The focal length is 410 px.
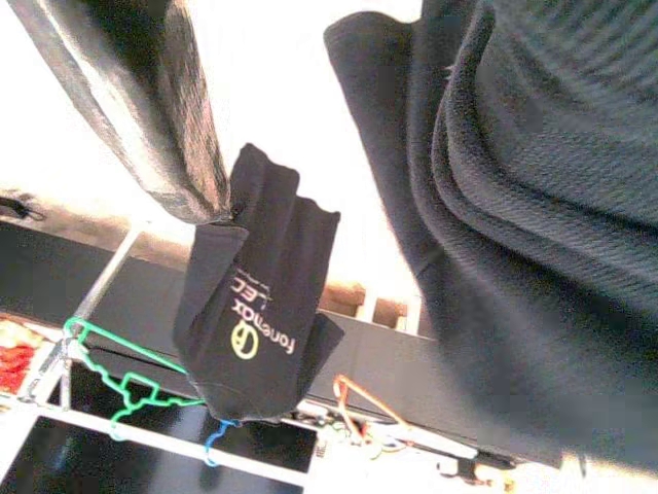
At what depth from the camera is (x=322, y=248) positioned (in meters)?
1.027

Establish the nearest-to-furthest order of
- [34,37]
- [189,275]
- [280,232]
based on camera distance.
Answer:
[34,37] → [189,275] → [280,232]

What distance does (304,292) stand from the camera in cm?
97.1

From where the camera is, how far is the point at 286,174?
98.1 centimetres

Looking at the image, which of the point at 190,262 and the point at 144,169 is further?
the point at 190,262

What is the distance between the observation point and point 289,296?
939 mm

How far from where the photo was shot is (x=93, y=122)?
67mm

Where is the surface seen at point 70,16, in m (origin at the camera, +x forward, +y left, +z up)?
(0.060, 0.038, 0.035)

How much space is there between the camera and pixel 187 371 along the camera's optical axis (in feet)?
2.479

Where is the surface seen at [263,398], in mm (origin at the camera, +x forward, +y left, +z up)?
(858, 140, -304)

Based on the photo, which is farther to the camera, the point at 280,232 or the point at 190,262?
the point at 280,232

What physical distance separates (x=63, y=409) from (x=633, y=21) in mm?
1003

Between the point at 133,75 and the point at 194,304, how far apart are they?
734 millimetres

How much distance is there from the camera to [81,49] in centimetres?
6.3

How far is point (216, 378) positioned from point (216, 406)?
5.2cm

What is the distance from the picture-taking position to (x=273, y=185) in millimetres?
962

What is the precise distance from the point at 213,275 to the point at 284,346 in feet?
0.807

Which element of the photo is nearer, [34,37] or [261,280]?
[34,37]

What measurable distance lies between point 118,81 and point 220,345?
78.5 centimetres

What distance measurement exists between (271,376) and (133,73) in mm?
868

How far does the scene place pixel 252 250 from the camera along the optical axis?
0.882m

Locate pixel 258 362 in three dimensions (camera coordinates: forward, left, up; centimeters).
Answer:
(86.0, 15.1, -22.9)

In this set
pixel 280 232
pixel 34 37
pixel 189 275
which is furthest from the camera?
pixel 280 232
